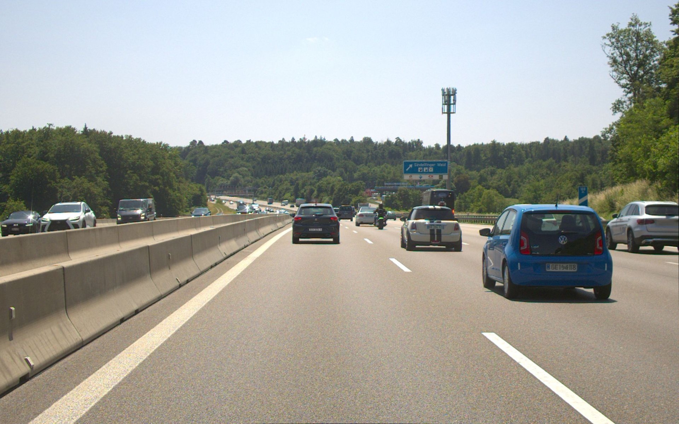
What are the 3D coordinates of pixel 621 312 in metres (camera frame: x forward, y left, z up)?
(16.55, -3.89, -1.42)

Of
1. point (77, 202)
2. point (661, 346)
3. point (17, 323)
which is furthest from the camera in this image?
point (77, 202)

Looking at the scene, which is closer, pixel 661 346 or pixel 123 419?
pixel 123 419

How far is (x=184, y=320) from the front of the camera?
15.0 metres

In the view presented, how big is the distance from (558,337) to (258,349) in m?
3.44

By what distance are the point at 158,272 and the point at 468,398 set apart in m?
9.51

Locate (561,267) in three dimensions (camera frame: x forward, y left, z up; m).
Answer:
(16.95, -3.13, -0.84)

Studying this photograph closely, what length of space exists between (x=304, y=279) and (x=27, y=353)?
12.8m

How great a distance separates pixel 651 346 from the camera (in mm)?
12604

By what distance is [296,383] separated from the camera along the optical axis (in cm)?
996

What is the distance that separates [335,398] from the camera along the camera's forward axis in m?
9.28

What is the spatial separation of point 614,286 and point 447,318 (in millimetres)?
2986

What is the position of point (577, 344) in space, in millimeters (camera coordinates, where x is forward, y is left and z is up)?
(12820, -2545, -1436)

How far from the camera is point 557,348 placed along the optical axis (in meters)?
12.3

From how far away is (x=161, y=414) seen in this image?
8558 millimetres

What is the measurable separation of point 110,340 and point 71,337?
141 cm

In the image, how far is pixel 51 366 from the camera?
10.5 m

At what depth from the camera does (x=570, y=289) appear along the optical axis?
17002mm

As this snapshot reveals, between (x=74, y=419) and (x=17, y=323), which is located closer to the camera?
(x=74, y=419)

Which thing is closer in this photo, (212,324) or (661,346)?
(661,346)

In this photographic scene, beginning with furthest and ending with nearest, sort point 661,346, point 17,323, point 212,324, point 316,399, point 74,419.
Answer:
point 212,324, point 661,346, point 17,323, point 316,399, point 74,419

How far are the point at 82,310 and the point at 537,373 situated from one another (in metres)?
4.76

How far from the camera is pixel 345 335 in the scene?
44.6 ft
